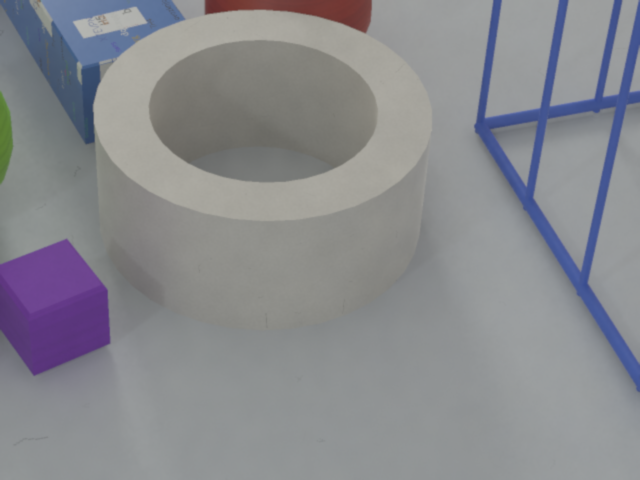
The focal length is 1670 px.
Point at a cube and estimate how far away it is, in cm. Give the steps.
Position in the image: (52, 307)
Edges: (30, 253), (74, 358)
Span in the image = √((74 − 30)² + (358 − 253)²) = 114 px
Actual span ≈ 3.6 cm
Depth = focal length × actual span / span in the image = 1670 × 3.6 / 114 = 52.7 cm
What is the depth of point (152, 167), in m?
0.527
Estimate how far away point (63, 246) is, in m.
0.529
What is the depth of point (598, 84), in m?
0.629
